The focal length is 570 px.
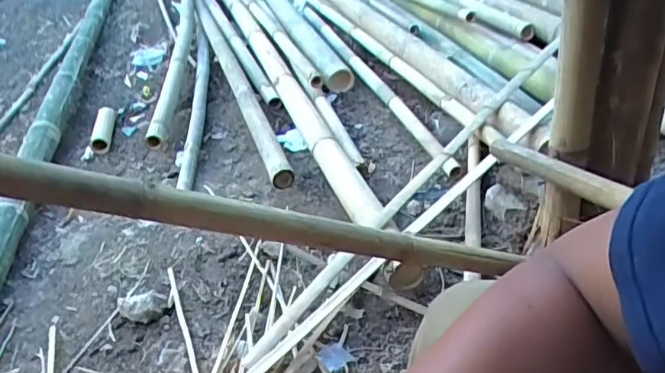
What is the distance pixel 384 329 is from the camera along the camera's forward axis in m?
1.061

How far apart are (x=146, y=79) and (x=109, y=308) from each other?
3.960ft

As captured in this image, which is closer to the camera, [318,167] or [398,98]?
[318,167]

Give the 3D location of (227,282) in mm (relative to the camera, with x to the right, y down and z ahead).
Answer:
(-223, 203, 1200)

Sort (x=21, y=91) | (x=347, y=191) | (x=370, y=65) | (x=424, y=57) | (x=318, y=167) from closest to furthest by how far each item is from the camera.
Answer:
(x=347, y=191) → (x=318, y=167) → (x=424, y=57) → (x=370, y=65) → (x=21, y=91)

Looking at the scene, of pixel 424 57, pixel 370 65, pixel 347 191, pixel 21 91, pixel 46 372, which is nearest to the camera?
pixel 46 372

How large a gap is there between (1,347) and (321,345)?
24.96 inches

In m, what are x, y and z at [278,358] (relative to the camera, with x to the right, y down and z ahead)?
(-0.095, 0.300, 0.992)

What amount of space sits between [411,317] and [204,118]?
38.48 inches

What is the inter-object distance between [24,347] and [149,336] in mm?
246

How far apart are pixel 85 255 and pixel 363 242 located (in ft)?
2.557

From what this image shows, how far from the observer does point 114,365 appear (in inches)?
41.49

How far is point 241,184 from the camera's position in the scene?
4.710ft

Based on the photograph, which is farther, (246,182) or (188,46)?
(188,46)

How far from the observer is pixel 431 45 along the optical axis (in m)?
1.596

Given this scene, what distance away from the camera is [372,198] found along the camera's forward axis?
1.278 meters

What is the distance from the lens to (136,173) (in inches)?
62.71

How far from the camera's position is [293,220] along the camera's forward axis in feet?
2.566

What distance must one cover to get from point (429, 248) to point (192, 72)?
148.0 cm

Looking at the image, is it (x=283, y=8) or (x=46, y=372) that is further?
(x=283, y=8)

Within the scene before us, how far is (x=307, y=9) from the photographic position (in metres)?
2.417

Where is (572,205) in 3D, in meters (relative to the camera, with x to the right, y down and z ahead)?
(0.415, 0.033, 0.976)

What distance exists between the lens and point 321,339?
1.033 metres
